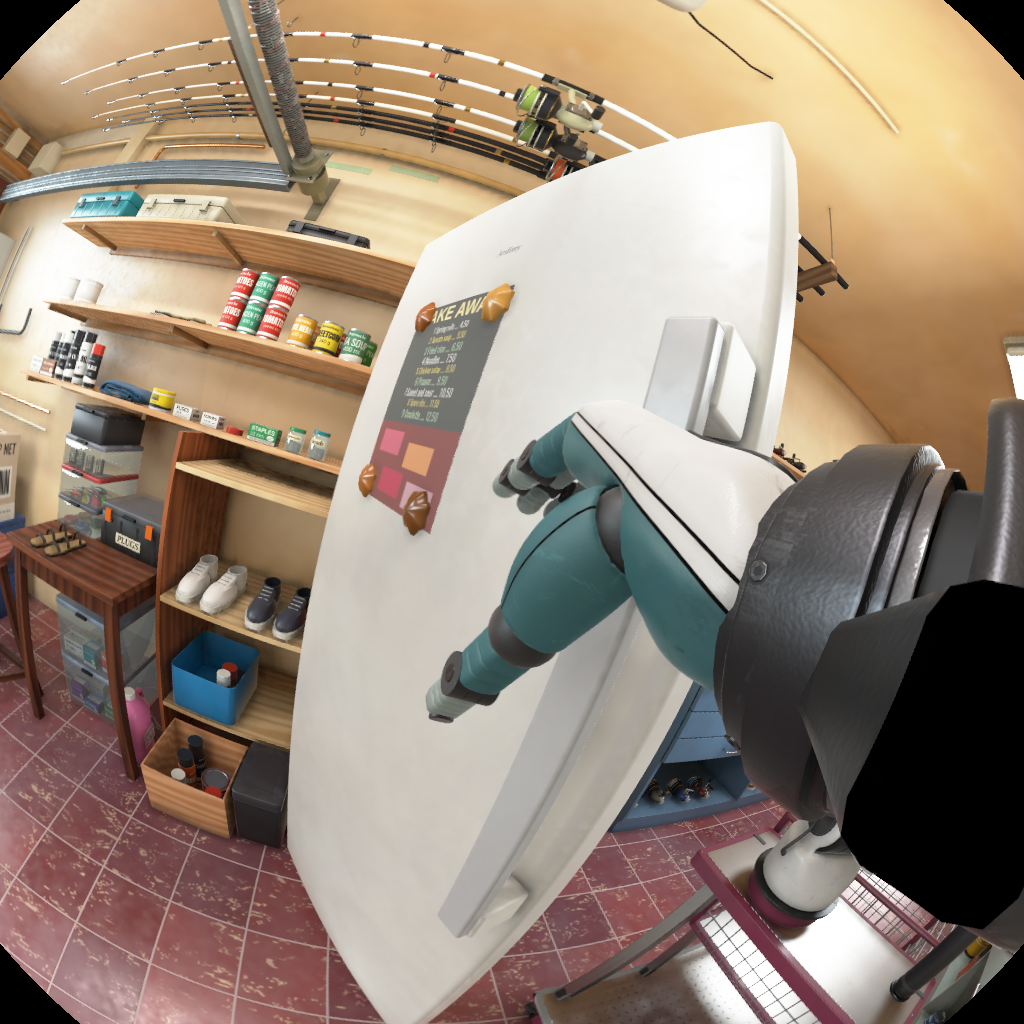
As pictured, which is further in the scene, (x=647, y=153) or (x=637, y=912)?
(x=637, y=912)

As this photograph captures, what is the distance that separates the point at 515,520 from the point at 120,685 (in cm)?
133.5

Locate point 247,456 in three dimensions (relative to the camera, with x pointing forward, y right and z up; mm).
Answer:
(1314, -1018, 214)

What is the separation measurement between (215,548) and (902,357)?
11.449ft

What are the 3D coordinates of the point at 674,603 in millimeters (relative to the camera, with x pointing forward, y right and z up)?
(65, 28, -16)

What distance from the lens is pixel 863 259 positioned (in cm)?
99.4

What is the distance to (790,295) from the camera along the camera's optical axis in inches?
8.87

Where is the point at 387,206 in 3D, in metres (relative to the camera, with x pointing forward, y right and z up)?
(1.281, -0.515, 1.264)

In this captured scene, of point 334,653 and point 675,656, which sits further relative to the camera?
point 334,653

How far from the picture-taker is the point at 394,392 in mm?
606

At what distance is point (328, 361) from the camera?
1052 millimetres

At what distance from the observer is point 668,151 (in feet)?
0.938

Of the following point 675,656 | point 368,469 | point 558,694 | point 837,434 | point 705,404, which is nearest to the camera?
point 675,656

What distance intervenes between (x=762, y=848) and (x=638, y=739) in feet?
1.992

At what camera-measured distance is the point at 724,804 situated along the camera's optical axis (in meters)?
1.559

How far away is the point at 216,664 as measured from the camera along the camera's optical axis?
1.236m

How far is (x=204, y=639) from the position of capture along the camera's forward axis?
1204 mm

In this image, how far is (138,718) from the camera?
81.1cm

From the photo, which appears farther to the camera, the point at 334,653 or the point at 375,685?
the point at 334,653

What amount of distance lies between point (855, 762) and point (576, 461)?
0.364ft

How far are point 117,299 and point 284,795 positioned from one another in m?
2.137

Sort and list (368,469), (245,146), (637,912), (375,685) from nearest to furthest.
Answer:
1. (375,685)
2. (368,469)
3. (637,912)
4. (245,146)
